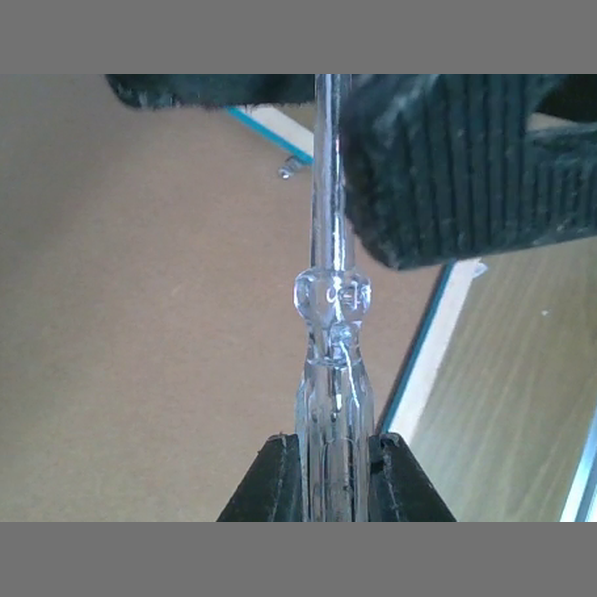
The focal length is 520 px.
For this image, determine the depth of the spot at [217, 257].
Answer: 27.4 cm.
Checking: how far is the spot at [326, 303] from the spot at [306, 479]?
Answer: 2.9 cm.
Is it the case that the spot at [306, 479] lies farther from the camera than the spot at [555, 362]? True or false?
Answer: False.
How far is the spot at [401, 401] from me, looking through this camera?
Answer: 27.3 cm.
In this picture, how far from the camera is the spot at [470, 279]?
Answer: 30.8 cm.
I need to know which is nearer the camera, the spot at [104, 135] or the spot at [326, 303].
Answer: The spot at [326, 303].
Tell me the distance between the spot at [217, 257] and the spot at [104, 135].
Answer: 8.8 cm.
